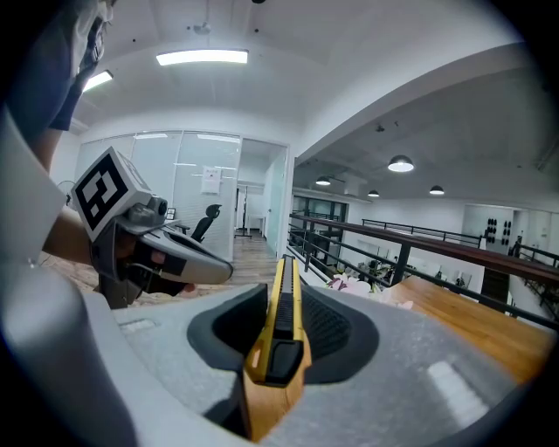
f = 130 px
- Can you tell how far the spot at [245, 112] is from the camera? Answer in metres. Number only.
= 2.148
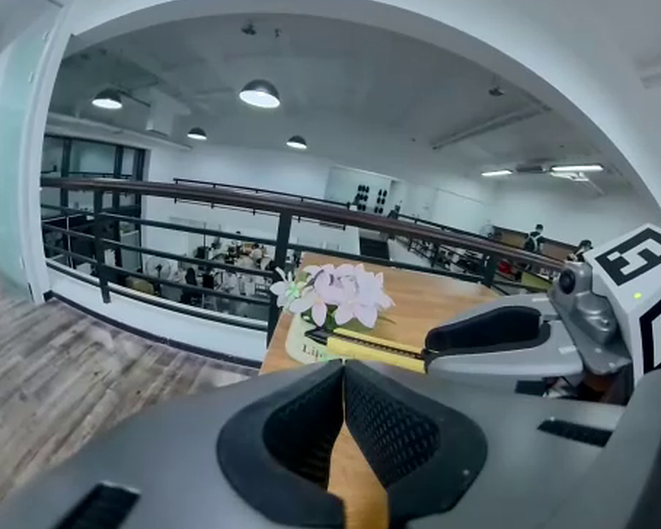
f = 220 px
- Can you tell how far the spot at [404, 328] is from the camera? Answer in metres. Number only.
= 0.533
